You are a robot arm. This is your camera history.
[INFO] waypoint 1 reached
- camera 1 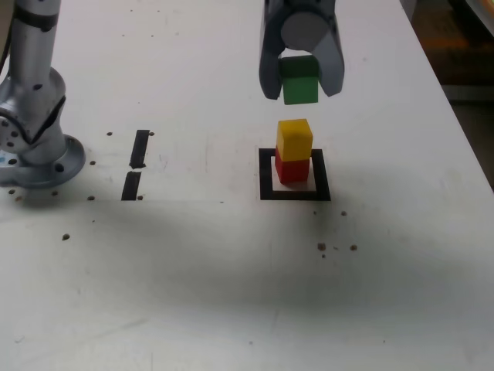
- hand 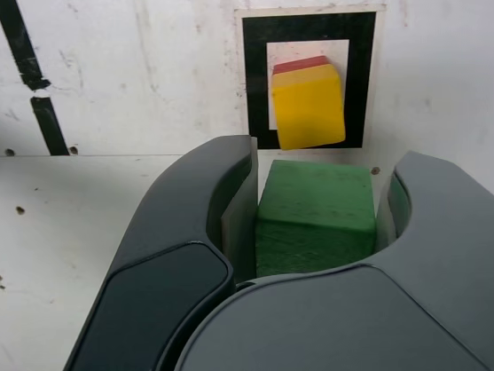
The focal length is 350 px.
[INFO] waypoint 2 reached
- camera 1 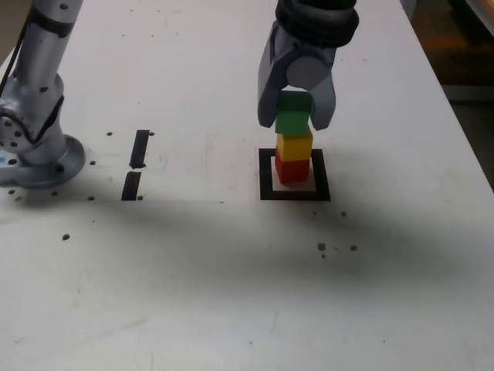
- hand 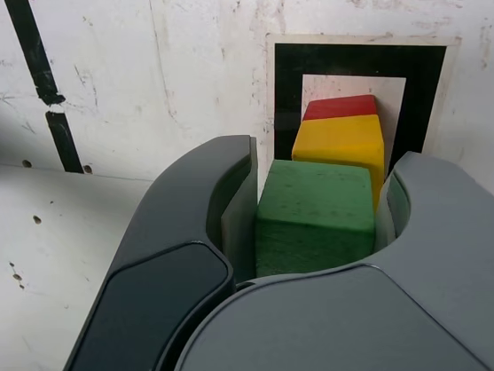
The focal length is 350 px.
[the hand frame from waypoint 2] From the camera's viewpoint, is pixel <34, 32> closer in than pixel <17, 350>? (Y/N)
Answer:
Y
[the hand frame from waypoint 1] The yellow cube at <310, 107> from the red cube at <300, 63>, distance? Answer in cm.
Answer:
Best guess: 4.8 cm.
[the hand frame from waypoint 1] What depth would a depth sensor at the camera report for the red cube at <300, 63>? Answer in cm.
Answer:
25.5 cm or so.
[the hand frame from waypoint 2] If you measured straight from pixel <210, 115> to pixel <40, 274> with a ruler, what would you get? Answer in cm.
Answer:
Estimated: 31.8 cm.
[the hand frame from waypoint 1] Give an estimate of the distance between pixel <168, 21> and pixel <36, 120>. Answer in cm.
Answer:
15.5 cm or so.
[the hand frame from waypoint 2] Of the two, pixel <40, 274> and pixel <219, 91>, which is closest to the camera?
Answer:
Pixel <219, 91> is closer to the camera.
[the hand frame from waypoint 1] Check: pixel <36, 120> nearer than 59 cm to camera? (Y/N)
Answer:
Y
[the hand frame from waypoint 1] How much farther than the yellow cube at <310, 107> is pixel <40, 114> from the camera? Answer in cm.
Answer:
The gap is 8.1 cm.
